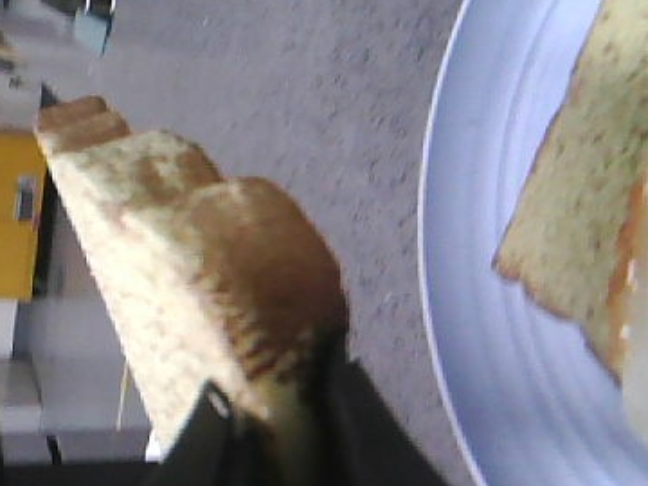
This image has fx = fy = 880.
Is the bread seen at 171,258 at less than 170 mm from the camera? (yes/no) Yes.
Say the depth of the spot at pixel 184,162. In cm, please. Estimated at 12.9 cm.
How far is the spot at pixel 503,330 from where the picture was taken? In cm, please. That's 29.4 cm.
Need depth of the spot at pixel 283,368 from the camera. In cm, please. Roughly 10.2 cm.
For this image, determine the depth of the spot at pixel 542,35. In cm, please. 28.6 cm, roughly.
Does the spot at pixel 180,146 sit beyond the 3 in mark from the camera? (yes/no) Yes.
